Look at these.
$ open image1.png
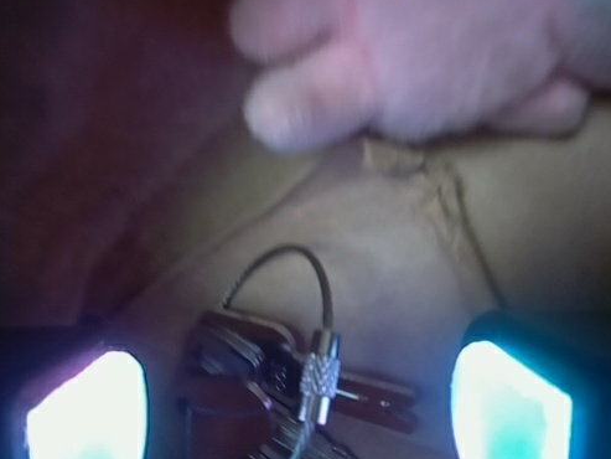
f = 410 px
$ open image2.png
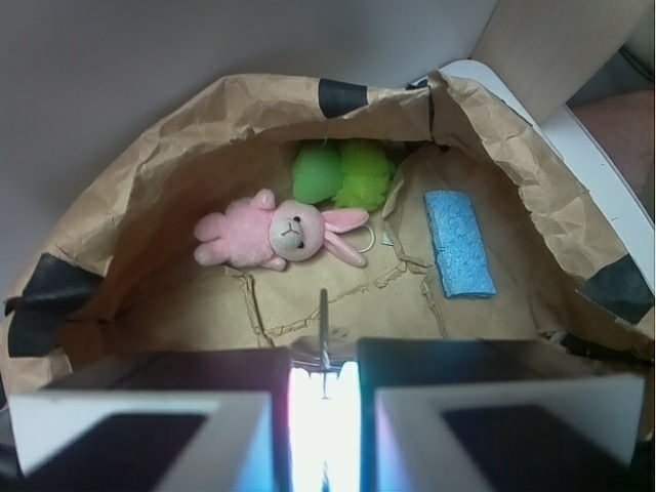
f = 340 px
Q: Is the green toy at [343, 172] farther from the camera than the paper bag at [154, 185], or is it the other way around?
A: green toy
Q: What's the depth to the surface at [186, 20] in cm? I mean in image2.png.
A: 12.6
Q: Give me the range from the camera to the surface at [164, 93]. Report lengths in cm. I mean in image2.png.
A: 15.0
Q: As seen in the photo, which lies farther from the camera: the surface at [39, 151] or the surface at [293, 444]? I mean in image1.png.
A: surface at [293, 444]
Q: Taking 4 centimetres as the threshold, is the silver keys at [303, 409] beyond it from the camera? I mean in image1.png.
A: Yes
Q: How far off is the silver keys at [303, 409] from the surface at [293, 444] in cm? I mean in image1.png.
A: 0.9
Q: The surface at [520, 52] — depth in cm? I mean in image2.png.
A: 21.7
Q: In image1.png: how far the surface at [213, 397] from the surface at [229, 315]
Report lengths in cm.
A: 2.0
